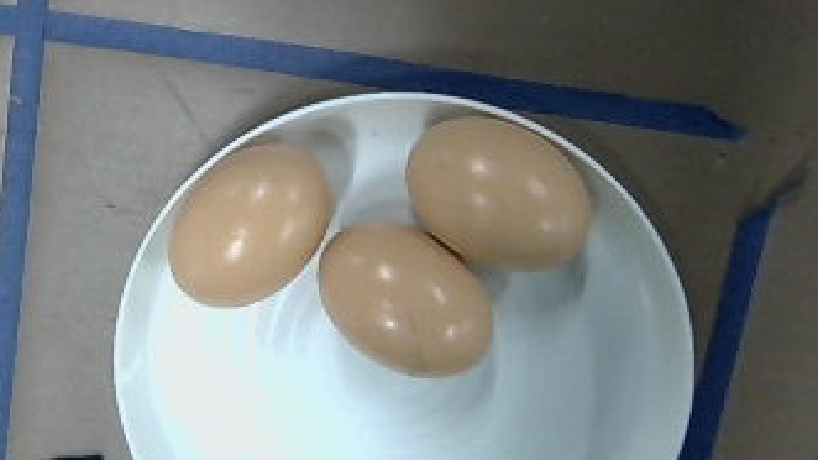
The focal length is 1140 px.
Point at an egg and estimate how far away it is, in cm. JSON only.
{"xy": [253, 218], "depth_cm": 33.4}
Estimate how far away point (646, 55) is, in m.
0.353
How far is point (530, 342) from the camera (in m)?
0.370
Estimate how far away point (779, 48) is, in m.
0.350
